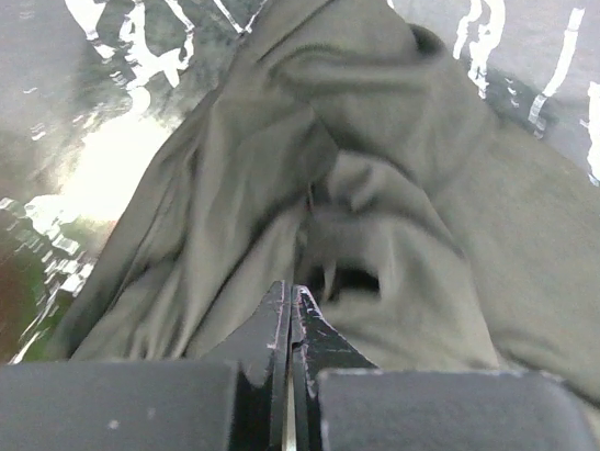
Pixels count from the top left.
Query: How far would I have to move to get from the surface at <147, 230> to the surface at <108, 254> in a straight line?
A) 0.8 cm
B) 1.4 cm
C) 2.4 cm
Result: C)
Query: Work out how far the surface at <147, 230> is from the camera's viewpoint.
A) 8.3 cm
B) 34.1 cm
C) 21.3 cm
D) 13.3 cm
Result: C)
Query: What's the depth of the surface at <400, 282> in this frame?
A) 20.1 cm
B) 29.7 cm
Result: A)
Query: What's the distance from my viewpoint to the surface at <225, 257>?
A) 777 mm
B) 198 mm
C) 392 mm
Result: B)
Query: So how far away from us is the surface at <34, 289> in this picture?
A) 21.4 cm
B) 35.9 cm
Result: A)
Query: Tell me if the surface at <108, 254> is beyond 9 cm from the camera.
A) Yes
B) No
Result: A)
